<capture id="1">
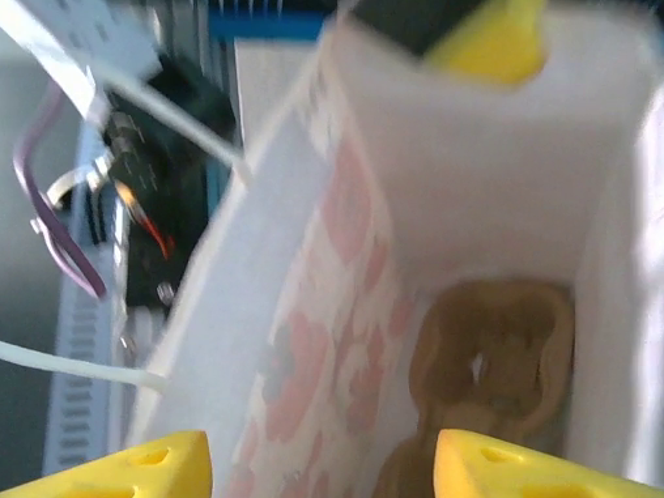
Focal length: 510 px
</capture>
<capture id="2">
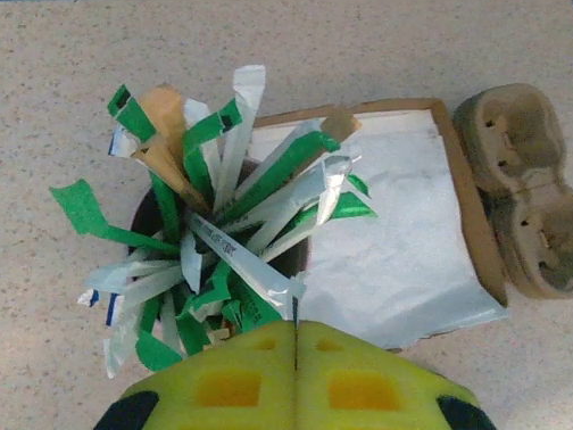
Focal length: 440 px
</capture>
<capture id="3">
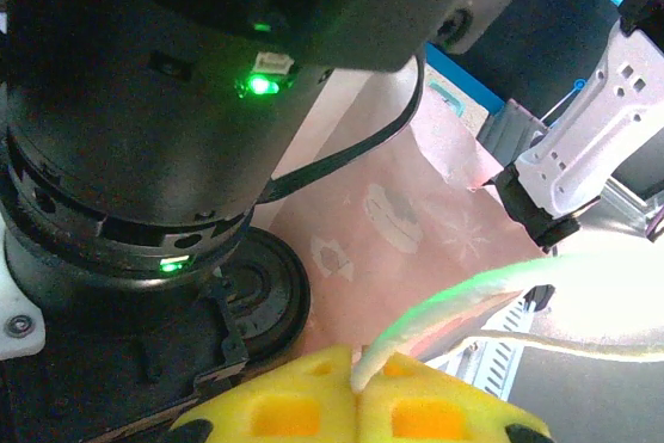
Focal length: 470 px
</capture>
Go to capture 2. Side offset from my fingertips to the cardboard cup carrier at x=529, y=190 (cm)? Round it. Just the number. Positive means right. +23
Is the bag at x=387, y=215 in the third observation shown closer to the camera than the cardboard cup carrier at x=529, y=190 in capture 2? yep
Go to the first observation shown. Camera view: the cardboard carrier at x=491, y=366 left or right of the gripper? right
